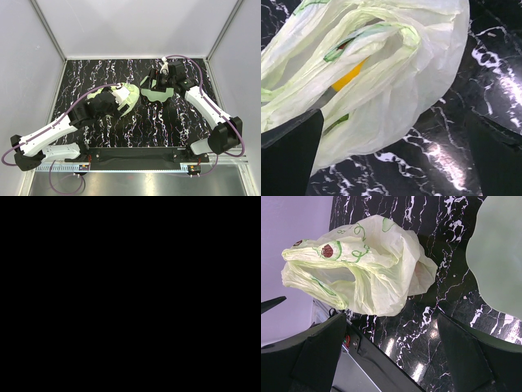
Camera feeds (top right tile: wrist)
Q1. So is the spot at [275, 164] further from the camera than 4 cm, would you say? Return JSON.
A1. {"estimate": true}

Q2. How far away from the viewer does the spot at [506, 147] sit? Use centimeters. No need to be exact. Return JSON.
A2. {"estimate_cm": 10}

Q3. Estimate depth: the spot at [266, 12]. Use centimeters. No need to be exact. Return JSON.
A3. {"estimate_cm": 51}

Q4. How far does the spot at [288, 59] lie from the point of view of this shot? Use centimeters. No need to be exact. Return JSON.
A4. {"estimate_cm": 20}

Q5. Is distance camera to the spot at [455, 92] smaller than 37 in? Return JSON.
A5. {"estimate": true}

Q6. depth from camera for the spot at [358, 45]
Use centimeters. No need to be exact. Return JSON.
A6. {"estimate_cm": 18}

